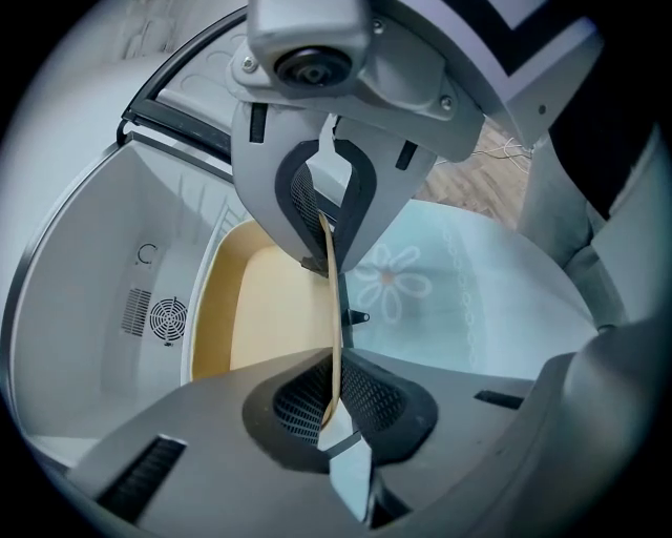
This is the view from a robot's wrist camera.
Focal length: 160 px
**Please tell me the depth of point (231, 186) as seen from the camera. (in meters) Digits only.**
0.213

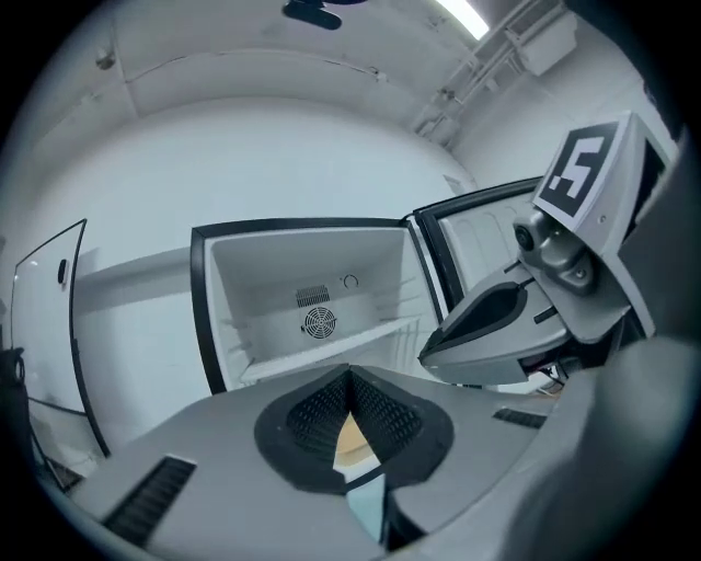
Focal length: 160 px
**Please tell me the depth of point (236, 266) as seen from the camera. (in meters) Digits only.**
0.245

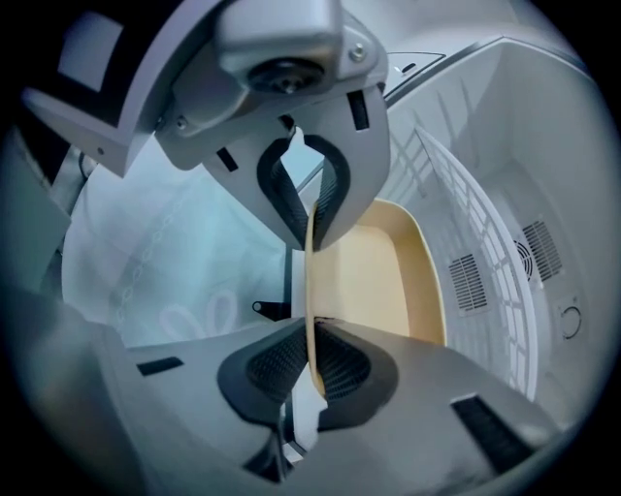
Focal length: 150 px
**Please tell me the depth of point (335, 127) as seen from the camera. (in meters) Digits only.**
0.071

